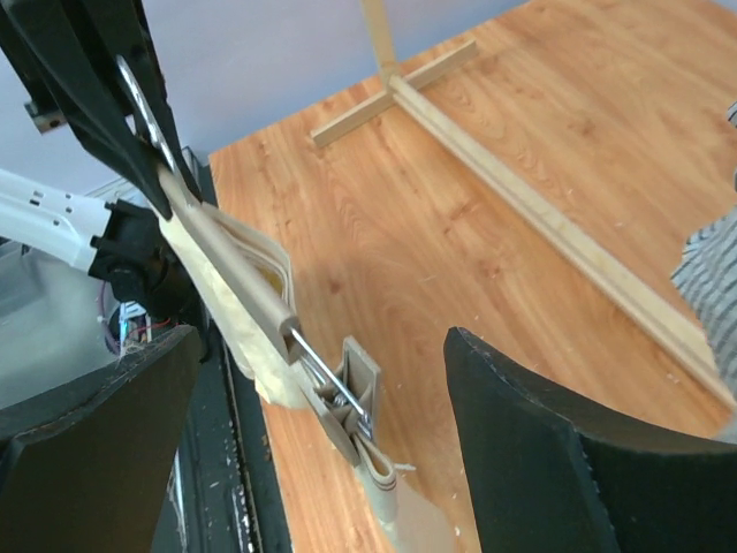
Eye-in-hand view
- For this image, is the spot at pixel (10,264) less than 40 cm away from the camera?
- No.
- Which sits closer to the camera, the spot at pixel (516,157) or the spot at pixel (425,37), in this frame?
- The spot at pixel (516,157).
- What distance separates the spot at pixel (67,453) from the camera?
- 7.5 cm.
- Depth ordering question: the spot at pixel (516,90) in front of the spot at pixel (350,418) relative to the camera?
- No.
